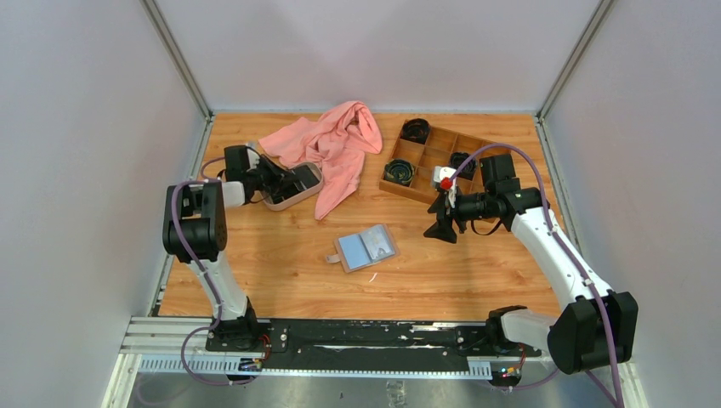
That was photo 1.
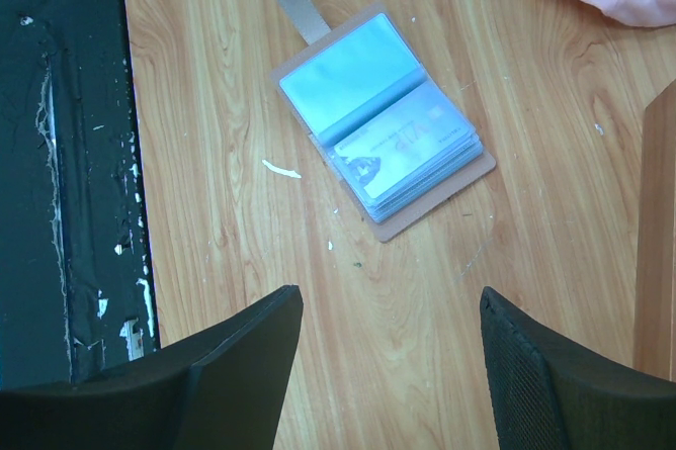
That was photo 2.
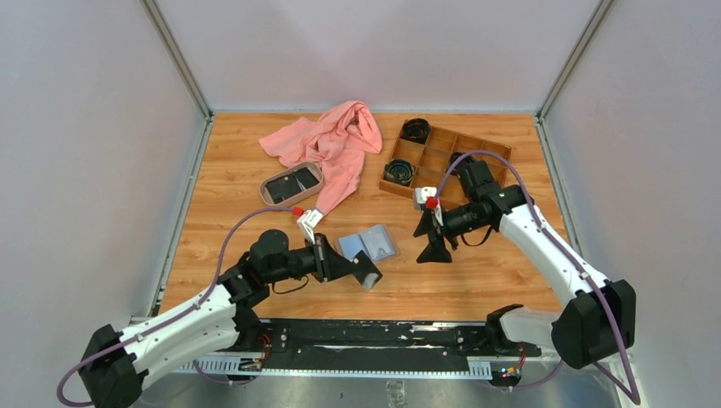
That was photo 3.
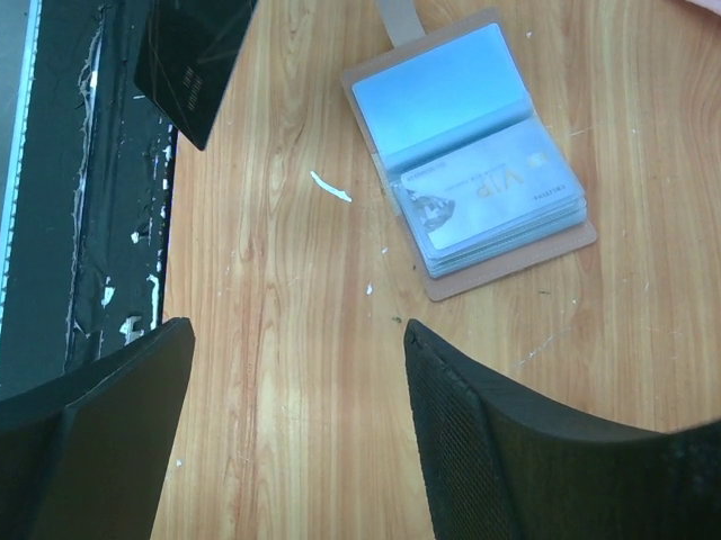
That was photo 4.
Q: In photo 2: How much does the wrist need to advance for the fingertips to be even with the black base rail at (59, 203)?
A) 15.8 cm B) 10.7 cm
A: A) 15.8 cm
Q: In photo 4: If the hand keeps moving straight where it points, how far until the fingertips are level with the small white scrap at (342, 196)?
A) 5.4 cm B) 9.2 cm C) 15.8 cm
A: C) 15.8 cm
